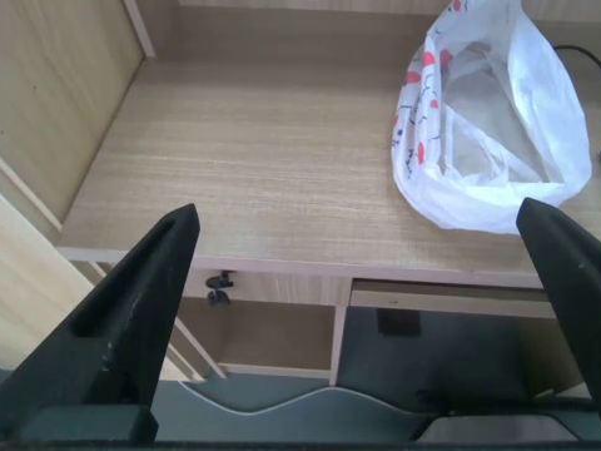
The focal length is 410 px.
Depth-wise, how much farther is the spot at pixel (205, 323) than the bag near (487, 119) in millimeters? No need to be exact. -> That's about 319 millimetres.
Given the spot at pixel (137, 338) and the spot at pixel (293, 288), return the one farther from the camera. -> the spot at pixel (293, 288)
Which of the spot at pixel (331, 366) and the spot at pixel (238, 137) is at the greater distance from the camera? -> the spot at pixel (331, 366)
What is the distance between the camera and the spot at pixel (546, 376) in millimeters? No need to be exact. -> The spot at pixel (546, 376) sits about 925 millimetres away.
